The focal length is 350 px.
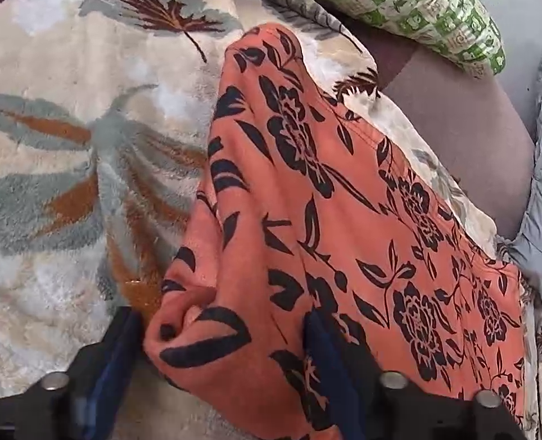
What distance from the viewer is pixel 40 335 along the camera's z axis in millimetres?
91

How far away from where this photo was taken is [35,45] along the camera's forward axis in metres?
0.147

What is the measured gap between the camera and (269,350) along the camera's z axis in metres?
0.091

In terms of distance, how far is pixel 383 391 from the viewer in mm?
74

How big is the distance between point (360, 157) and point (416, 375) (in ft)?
0.555

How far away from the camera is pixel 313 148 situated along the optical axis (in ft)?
0.760

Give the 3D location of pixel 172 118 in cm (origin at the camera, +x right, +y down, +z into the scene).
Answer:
(-5.6, -5.9, 18.7)

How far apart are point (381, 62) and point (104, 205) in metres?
0.522

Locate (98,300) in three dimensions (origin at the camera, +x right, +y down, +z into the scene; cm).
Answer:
(-6.2, 3.0, 11.2)

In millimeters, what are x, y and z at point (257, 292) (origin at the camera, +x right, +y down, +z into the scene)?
(-3, 19, 91)

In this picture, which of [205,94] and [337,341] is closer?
[337,341]

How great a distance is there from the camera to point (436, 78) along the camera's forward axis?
50.8 cm

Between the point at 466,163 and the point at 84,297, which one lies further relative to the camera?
the point at 466,163

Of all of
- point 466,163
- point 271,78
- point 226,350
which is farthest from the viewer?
point 466,163

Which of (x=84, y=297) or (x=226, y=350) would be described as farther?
(x=84, y=297)

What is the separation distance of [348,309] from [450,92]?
52.1 centimetres

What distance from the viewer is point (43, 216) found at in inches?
4.46

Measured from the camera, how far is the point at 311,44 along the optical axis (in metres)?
0.390

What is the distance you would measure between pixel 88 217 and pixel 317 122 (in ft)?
0.586

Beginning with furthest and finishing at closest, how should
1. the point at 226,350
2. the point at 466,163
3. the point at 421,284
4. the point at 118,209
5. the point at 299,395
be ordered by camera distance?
the point at 466,163
the point at 421,284
the point at 118,209
the point at 299,395
the point at 226,350

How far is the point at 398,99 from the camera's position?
1.764 feet

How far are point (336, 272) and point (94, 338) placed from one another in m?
0.121

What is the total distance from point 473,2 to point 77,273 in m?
0.614
